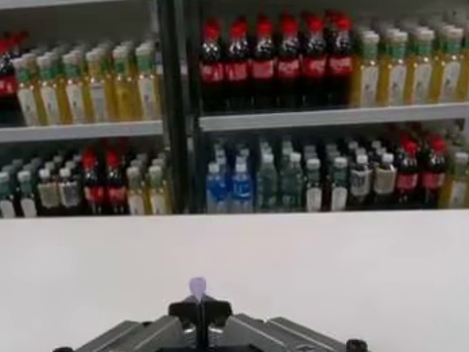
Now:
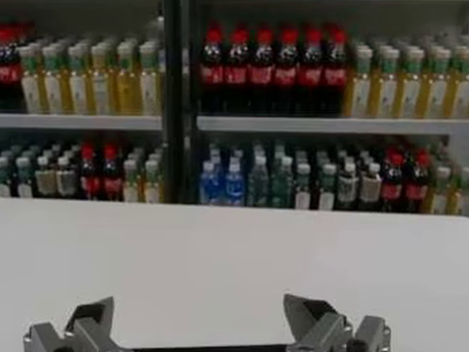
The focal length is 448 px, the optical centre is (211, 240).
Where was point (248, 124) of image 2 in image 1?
[252, 122]
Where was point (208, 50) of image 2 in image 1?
[206, 47]
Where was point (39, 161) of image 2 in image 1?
[41, 174]
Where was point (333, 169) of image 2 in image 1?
[344, 162]
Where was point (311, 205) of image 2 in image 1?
[324, 201]
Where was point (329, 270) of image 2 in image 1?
[350, 282]
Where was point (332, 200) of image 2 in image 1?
[345, 194]
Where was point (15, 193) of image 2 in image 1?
[18, 208]
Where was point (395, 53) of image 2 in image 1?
[403, 36]
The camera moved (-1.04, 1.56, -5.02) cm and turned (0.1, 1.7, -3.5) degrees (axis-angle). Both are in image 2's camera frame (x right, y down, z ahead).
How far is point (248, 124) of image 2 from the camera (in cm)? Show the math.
Same point in image 1: (252, 122)
Lens distortion: small
Without the rotation = (252, 122) rotated by (-0.1, -1.7, 3.5) degrees = (246, 125)
Shift in x = 246 - 248 = -2 px, too small to triangulate
Estimated depth ~ 132.3 cm
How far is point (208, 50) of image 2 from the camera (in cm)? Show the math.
Same point in image 1: (206, 47)
Lens distortion: small
Without the rotation = (206, 47) rotated by (-0.1, -1.7, 3.5) degrees = (204, 48)
Shift in x = 204 - 208 = -4 px, too small to triangulate
Estimated depth ~ 127.5 cm
